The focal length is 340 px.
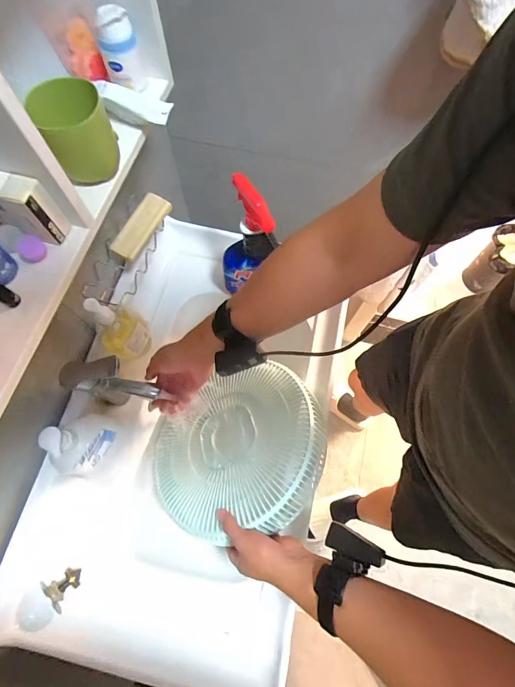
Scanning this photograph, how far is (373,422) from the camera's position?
142.4cm

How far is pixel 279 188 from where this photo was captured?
2.733 ft

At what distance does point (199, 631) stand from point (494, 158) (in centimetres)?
73.9

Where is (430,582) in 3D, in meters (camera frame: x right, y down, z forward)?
(0.645, 0.889, 1.272)

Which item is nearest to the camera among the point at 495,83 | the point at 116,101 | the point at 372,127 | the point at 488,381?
the point at 495,83

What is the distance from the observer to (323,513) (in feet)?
4.30

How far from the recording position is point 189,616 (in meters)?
0.59

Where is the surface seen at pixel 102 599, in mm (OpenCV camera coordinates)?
(-264, 435, 581)

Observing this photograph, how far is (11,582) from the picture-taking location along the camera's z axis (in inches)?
22.02

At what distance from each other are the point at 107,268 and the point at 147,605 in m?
0.61

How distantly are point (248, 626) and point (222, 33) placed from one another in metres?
1.12

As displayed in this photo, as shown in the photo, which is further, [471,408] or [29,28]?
[29,28]

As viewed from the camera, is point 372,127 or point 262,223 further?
point 372,127

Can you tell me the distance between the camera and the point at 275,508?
0.53 m

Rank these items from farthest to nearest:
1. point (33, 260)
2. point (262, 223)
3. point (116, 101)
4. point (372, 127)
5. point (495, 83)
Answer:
point (372, 127)
point (262, 223)
point (116, 101)
point (33, 260)
point (495, 83)

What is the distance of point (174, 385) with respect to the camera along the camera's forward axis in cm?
62.0

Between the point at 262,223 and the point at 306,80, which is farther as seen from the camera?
the point at 306,80

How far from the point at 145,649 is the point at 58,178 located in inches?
26.87

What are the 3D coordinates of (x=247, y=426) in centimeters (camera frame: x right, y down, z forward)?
(-1.8, 15.9, 65.1)

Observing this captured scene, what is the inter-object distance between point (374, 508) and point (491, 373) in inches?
34.40

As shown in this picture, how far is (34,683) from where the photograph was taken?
1.880ft

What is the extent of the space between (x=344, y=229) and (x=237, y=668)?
66.7cm

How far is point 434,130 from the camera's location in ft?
0.81
